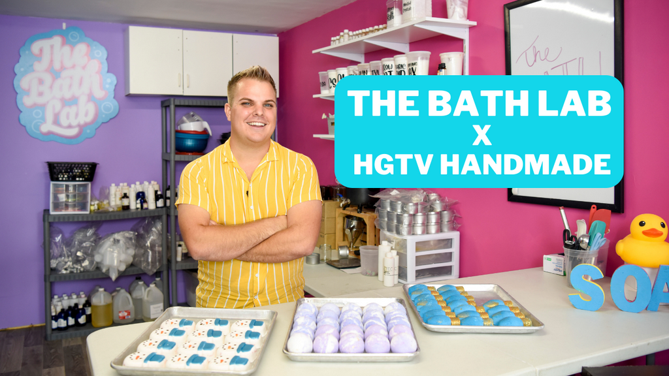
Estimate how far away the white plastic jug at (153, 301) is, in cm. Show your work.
Endpoints: (153, 282), (153, 320)
Actual size ~ 30.2 cm
Size in the image = 320 - 282 = 38 px
Focal length ~ 490 px
Depth = focal length * actual size / size in the image = 490 * 30.2 / 38 = 389.4 cm
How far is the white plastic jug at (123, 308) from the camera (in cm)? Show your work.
Endpoints: (123, 288), (124, 323)
Actual size ~ 27.0 cm
Size in the image = sqrt((124 - 123)**2 + (323 - 288)**2) = 35 px
Depth = focal length * actual size / size in the image = 490 * 27.0 / 35 = 378.0 cm
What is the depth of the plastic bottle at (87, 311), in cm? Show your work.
Endpoints: (85, 299), (90, 322)
Actual size ~ 17.8 cm
Size in the image = sqrt((90 - 85)**2 + (322 - 299)**2) = 24 px
Depth = focal length * actual size / size in the image = 490 * 17.8 / 24 = 363.4 cm
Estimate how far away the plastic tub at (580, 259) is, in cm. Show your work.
Endpoints: (571, 249), (571, 287)
Actual size ~ 13.3 cm
Size in the image = 287 - 249 = 38 px
Depth = focal length * actual size / size in the image = 490 * 13.3 / 38 = 171.5 cm
